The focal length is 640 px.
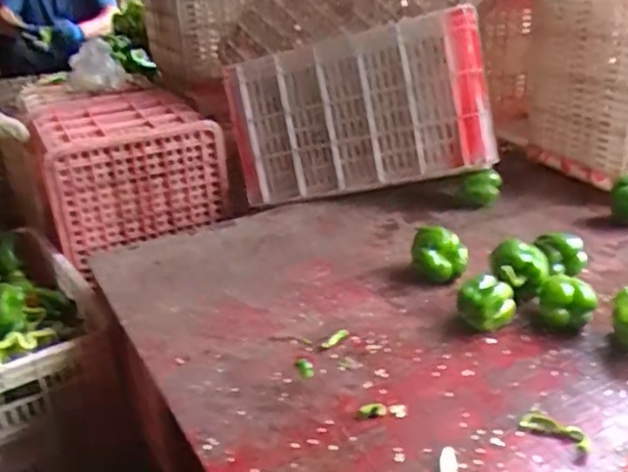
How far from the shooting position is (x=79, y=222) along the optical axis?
138.6cm

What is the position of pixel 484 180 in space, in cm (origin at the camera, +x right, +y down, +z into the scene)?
(31.7, -10.3, 119.8)

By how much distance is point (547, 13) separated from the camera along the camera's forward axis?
134.6cm

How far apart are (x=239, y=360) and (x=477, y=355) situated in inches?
11.99

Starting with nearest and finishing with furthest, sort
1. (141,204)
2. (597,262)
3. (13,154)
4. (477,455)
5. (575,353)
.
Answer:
(477,455), (575,353), (597,262), (141,204), (13,154)

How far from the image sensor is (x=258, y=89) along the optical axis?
130.4 cm

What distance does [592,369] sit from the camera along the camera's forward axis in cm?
76.6

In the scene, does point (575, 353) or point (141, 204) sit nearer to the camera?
point (575, 353)

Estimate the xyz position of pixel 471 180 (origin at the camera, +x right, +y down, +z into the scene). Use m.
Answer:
(0.290, -0.102, 1.187)

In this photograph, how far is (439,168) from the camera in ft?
4.191

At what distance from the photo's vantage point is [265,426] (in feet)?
2.381

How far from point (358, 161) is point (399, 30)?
0.851 ft

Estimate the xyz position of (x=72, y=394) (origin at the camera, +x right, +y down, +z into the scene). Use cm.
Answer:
(-37.7, 24.7, 100.5)

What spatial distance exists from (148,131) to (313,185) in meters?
0.383

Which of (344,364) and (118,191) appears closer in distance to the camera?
(344,364)

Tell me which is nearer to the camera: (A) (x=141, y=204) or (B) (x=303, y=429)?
(B) (x=303, y=429)

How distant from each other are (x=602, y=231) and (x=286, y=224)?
21.56 inches

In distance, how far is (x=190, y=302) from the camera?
1.001 m

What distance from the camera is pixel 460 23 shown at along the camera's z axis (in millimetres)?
1213

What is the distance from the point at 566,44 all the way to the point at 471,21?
29.5 centimetres

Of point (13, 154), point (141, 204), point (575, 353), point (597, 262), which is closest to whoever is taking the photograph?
point (575, 353)

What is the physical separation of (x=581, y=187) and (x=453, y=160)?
415 millimetres

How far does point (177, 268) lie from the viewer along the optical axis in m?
1.143
